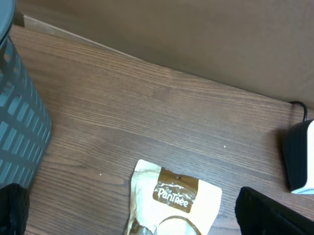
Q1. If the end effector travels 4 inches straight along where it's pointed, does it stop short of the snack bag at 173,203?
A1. Yep.

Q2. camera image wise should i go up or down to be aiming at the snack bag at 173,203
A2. Down.

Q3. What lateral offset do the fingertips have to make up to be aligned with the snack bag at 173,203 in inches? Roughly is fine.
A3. Right by 3 inches.

